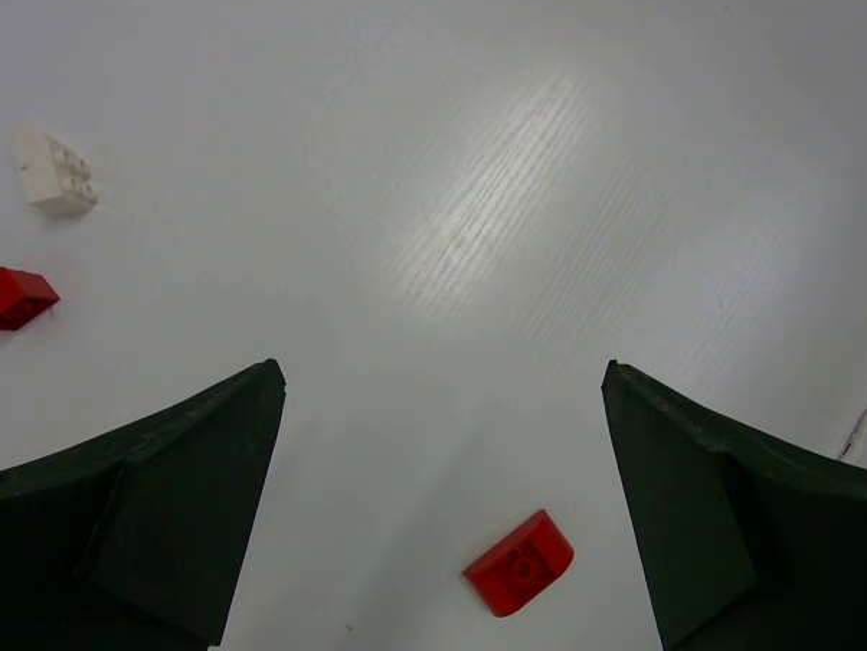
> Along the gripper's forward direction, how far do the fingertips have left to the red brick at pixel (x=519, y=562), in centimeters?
1.4 centimeters
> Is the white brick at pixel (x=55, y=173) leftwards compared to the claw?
yep
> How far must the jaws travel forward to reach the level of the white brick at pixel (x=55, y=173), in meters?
0.174 meters
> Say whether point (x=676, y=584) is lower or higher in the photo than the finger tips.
lower
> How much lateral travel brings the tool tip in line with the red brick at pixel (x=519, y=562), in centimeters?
right by 3.8 centimeters
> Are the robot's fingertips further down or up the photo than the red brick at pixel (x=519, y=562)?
up
